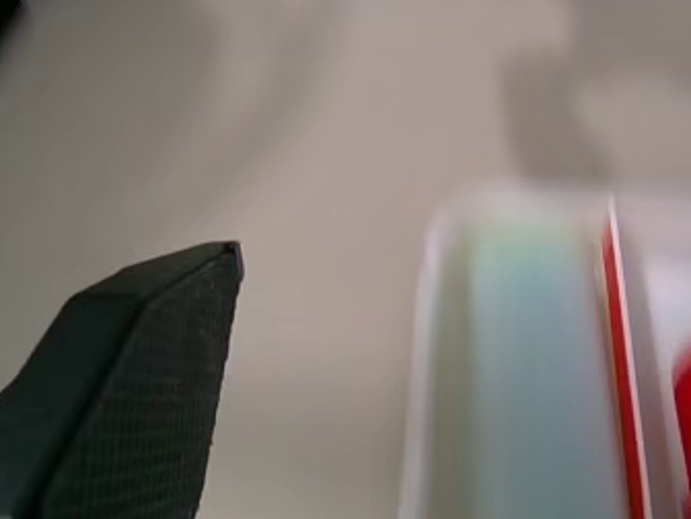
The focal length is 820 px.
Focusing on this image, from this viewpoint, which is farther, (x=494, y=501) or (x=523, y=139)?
(x=523, y=139)

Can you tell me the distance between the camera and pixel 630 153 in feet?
0.620

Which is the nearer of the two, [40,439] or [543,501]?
[40,439]

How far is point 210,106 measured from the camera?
0.705 ft

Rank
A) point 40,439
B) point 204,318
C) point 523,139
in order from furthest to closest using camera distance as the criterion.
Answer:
1. point 523,139
2. point 204,318
3. point 40,439

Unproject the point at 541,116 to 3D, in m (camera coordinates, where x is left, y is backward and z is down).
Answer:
(-0.050, -0.200, -0.036)

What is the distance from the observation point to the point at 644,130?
0.194m

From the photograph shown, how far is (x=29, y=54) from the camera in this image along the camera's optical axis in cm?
23.6

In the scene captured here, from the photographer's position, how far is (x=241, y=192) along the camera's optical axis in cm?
19.4

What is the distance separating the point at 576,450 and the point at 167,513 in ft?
0.289

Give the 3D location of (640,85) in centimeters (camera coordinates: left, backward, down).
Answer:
(-7.8, -20.4, -4.6)

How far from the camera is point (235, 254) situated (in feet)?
0.342

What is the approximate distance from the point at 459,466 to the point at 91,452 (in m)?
0.095

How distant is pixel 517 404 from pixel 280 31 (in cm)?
13.2

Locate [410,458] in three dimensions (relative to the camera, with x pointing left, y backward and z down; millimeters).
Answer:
(-12, -150, 36)

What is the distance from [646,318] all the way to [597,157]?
1.81 inches

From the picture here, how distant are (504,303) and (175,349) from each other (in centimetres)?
9.6

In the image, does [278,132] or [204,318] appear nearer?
[204,318]

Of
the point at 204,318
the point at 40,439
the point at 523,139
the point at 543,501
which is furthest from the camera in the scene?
the point at 523,139

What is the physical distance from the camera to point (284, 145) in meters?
0.203

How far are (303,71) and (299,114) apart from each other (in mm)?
17

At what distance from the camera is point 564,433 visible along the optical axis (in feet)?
0.481

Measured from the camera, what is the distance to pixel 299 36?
0.229m
